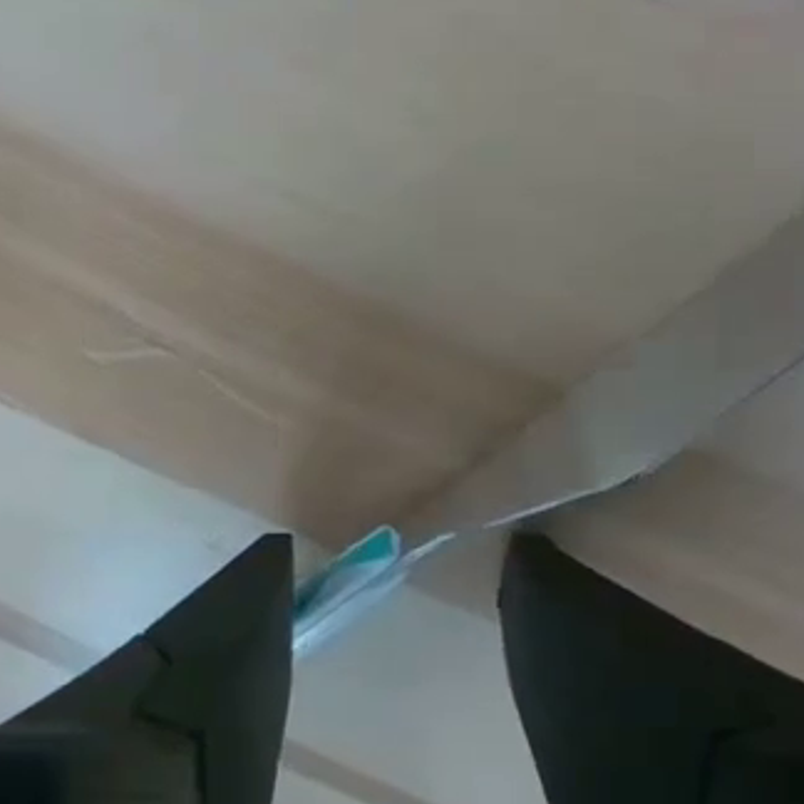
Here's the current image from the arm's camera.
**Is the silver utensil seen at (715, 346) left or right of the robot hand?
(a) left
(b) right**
b

